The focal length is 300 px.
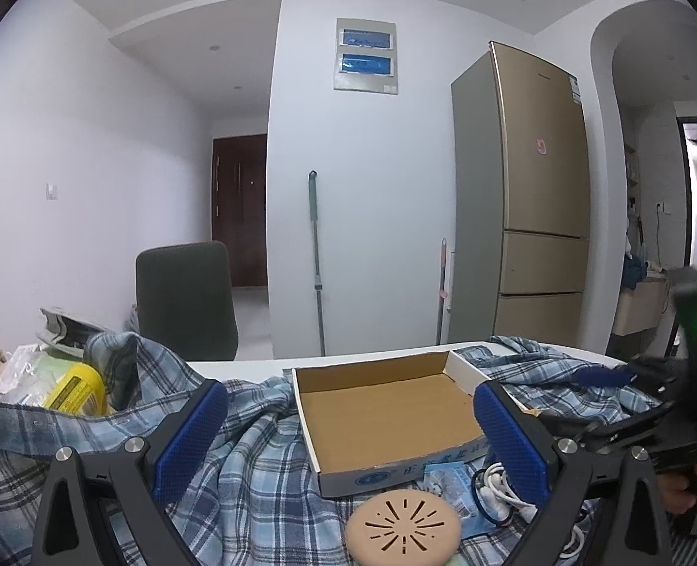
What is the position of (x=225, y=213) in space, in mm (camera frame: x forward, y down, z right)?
(3791, -976, -1691)

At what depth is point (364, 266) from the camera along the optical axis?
147.6 cm

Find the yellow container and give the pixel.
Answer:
(76, 388)

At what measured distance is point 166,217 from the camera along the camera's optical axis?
2.519m

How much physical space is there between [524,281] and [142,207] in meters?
2.738

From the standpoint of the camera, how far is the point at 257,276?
13.086 ft

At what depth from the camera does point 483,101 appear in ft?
3.301

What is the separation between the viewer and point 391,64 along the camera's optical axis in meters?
1.256

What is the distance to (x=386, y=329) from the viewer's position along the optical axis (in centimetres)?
155.4

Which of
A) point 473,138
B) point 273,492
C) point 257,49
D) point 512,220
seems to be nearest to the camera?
point 273,492

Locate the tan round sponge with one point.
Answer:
(401,534)

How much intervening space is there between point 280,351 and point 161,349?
1.294m

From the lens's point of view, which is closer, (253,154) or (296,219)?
(296,219)

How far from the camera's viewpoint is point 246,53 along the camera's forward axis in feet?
6.153

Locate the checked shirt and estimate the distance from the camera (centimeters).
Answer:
[254, 477], 23.2 centimeters

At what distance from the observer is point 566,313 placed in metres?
1.085

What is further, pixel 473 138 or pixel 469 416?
pixel 473 138

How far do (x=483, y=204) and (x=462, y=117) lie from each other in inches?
19.37

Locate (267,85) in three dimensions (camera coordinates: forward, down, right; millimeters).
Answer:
(2612, -2141, -868)

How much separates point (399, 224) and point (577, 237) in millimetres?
872
